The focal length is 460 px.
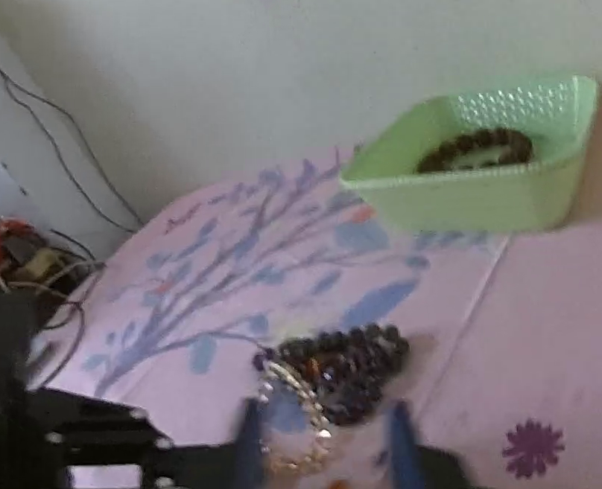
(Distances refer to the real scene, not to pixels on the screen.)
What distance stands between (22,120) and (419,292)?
2.699 ft

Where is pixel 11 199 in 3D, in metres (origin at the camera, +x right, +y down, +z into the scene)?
(-0.609, -0.114, 0.829)

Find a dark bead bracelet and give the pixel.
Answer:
(472,143)

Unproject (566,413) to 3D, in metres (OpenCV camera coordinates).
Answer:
(0.109, 0.067, 0.156)

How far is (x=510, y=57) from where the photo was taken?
34.5 centimetres

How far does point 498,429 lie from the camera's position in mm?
169

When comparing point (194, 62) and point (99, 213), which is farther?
point (99, 213)

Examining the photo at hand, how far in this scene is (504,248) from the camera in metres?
0.262

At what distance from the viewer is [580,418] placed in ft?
0.494

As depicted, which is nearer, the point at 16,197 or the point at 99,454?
the point at 99,454

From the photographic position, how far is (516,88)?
353 mm

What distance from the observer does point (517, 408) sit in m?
0.171

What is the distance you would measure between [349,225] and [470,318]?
17.2cm

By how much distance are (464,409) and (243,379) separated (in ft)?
0.495

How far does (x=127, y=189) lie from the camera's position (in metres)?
0.852

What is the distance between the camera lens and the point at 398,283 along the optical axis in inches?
11.29

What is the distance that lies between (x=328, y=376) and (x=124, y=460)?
122 mm
